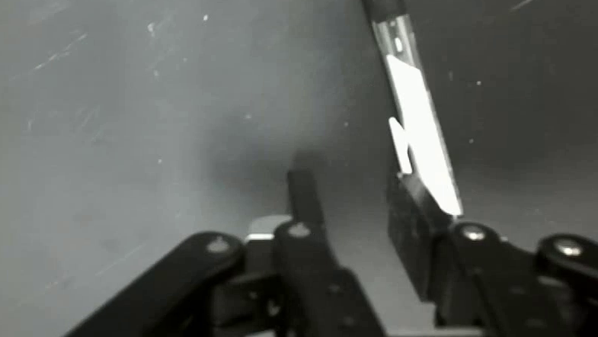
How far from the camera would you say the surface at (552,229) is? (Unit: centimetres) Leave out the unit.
18.9
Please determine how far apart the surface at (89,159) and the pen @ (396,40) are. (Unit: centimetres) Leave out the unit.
11.2
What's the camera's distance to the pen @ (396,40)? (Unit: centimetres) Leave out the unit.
17.5
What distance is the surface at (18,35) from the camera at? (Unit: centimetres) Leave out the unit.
18.3
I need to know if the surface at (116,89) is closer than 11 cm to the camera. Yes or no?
No.
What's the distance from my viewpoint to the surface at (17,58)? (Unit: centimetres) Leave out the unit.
18.5
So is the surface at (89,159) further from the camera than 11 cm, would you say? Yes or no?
Yes.
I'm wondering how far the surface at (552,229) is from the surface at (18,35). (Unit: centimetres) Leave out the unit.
19.0
